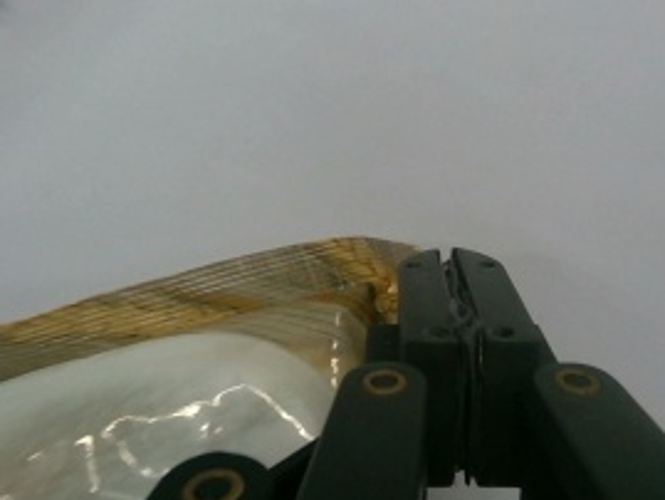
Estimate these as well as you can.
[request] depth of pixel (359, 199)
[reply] 14.7 centimetres.
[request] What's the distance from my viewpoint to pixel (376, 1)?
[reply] 17.6 centimetres.
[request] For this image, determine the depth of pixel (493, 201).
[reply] 14.2 centimetres.
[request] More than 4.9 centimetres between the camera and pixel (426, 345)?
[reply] Yes.
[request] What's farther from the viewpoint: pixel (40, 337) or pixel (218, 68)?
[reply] Pixel (218, 68).
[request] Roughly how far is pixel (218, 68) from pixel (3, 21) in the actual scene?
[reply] 7.1 centimetres.
